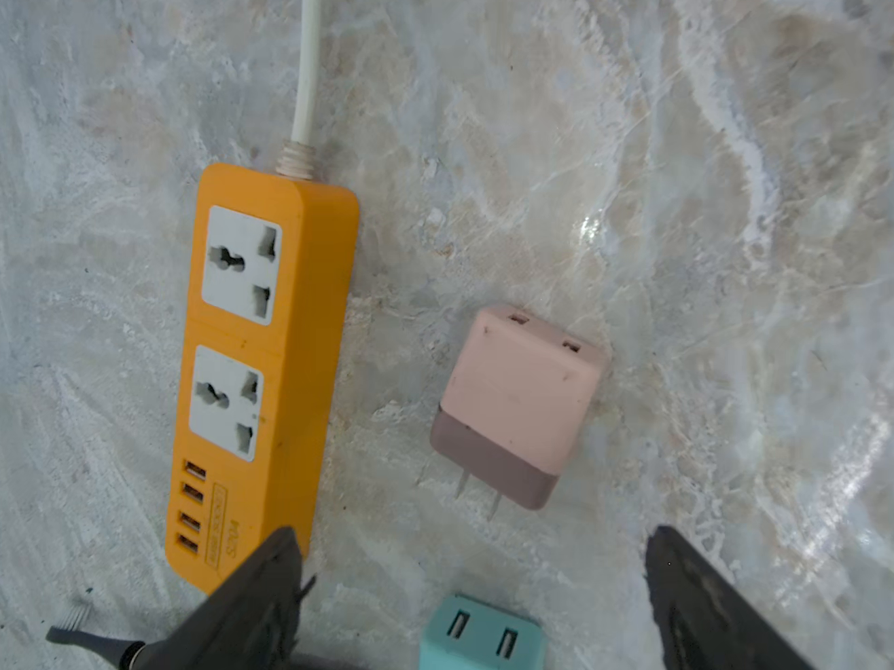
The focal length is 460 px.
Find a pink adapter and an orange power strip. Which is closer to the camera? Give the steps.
Pink adapter: pixel (515, 408), depth ≈ 13.2 cm
Orange power strip: pixel (264, 365), depth ≈ 16.1 cm
Depths: 13.2 < 16.1
Closer to the camera: pink adapter
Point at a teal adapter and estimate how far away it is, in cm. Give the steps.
Location: (479, 646)
Endpoints: (421, 640), (545, 640)
Span in pixels = 545 - 421 = 124 px
Actual span ≈ 4.2 cm
Depth = focal length · actual span / span in pixels = 460 · 4.2 / 124 = 15.6 cm
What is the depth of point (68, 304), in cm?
25.2
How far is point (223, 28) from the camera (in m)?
0.194
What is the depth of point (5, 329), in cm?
27.7
